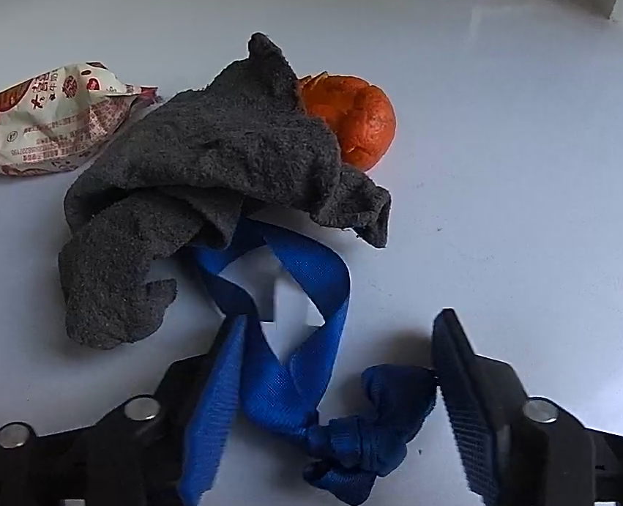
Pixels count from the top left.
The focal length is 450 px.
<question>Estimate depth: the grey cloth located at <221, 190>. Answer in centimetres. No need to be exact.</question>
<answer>12cm</answer>
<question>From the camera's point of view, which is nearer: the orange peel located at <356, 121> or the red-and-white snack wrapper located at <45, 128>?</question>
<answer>the orange peel</answer>
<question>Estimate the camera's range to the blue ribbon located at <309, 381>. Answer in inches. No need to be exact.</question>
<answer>5in</answer>
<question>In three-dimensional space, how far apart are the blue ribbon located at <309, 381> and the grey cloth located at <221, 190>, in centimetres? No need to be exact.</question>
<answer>6cm</answer>
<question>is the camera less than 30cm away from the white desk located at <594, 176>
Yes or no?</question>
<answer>yes</answer>
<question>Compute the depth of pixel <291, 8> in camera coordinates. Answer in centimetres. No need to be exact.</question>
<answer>23cm</answer>
